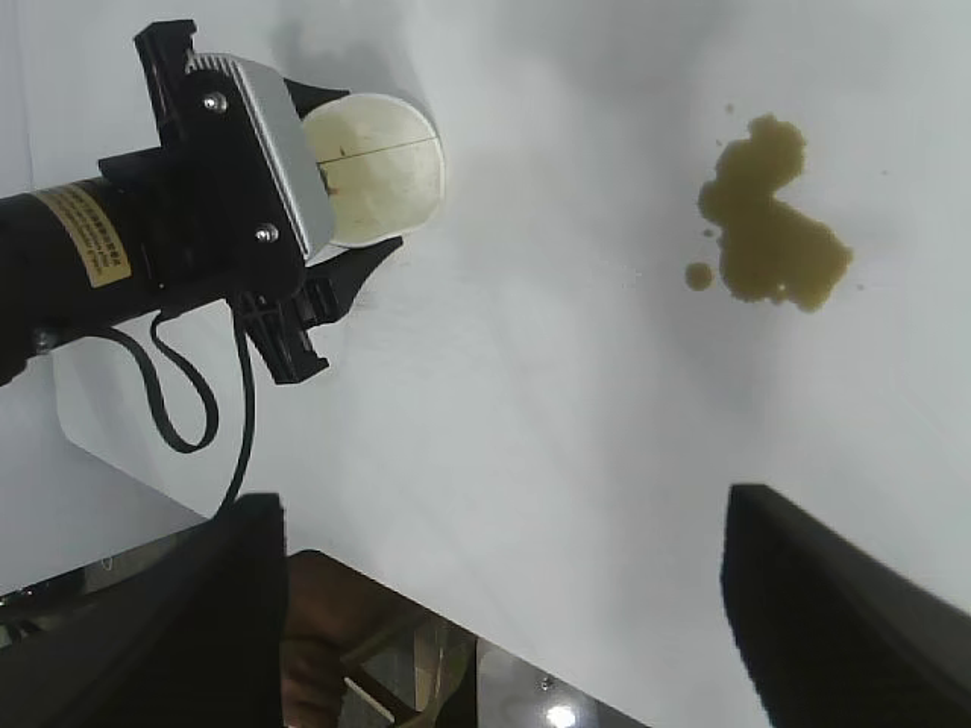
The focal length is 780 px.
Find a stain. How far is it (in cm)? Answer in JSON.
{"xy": [774, 244], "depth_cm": 30.1}
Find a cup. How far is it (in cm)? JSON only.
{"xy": [380, 166], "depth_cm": 37.9}
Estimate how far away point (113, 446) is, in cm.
65.9
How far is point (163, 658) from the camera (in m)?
0.081
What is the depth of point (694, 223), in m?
0.319
